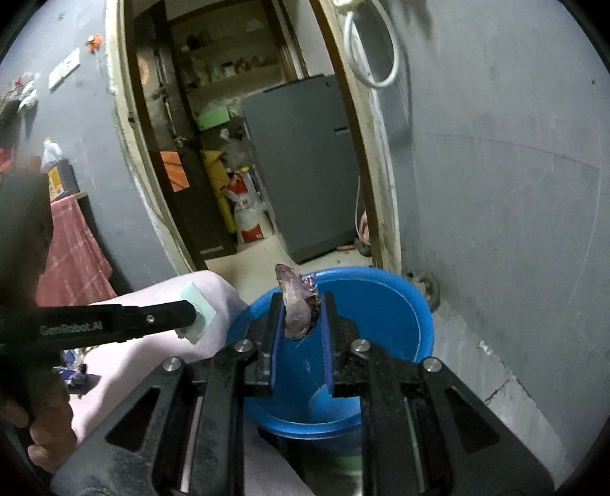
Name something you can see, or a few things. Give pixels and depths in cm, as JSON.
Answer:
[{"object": "blue plastic bucket", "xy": [381, 313], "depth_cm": 33.4}, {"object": "grey appliance", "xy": [305, 164], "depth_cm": 100.1}]

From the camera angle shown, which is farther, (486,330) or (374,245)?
(374,245)

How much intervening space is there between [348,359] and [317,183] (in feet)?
3.353

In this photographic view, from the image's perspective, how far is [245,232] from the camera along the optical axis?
1.611m

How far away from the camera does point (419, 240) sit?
79.8cm

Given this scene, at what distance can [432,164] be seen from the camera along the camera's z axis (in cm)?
58.5

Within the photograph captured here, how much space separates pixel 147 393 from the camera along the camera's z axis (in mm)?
50

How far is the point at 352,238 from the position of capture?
47.42 inches

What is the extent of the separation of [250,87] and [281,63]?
0.328 meters

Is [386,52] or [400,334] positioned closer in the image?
[400,334]

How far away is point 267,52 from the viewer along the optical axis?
1434 mm

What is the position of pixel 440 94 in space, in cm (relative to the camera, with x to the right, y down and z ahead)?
(35.2, -37.3, 42.6)

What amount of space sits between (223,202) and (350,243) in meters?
0.896

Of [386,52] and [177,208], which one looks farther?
[177,208]

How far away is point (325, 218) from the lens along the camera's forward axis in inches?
44.36

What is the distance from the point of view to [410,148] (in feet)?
2.155

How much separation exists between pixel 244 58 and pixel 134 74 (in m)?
1.343

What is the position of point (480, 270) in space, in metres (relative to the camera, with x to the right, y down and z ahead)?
(0.492, 0.078, 0.497)
